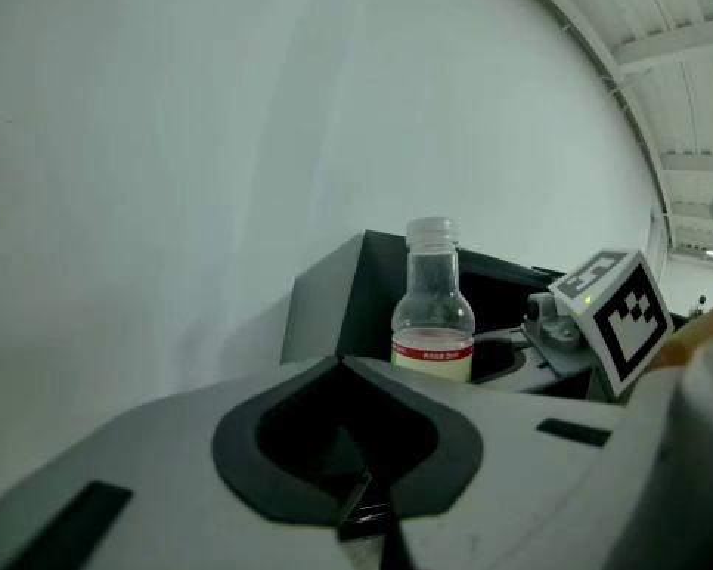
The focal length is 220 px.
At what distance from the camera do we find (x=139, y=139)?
0.273 meters

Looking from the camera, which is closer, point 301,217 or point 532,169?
point 301,217

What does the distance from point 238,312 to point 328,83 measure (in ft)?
2.106

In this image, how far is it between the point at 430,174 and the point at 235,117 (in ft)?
1.863

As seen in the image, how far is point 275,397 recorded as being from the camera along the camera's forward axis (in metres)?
0.073

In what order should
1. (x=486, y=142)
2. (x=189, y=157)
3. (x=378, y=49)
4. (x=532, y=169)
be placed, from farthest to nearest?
1. (x=532, y=169)
2. (x=486, y=142)
3. (x=378, y=49)
4. (x=189, y=157)

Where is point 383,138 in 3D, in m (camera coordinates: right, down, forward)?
(0.084, -0.417, 0.553)

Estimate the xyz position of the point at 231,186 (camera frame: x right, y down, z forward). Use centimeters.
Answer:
(-27.7, -21.2, 41.3)

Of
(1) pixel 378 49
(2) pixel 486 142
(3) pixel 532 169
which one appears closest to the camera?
(1) pixel 378 49

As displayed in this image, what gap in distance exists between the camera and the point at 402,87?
0.515 metres

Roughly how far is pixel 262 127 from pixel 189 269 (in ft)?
1.250

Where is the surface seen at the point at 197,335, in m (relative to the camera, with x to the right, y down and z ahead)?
(-0.408, 0.146, 0.499)

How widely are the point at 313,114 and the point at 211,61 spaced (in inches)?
10.62

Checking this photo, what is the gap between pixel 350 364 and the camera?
108 millimetres

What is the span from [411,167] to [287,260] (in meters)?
0.454

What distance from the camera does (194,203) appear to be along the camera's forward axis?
0.398 metres

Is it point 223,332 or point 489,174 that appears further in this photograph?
point 489,174

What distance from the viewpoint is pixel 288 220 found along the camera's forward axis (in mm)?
503

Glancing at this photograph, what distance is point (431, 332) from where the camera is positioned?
16.1cm

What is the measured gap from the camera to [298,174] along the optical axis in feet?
1.569

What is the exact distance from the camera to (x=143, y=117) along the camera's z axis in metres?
0.255

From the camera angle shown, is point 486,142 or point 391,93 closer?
point 391,93

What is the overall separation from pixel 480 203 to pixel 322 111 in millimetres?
611
